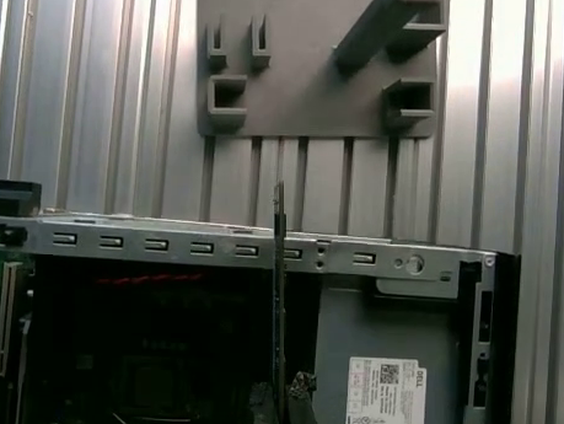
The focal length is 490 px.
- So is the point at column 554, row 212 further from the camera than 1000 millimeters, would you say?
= no
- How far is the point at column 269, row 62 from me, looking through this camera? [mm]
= 409
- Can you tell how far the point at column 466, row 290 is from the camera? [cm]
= 26.4
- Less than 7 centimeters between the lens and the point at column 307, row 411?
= no
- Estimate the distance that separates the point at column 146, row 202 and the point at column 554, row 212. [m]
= 0.358
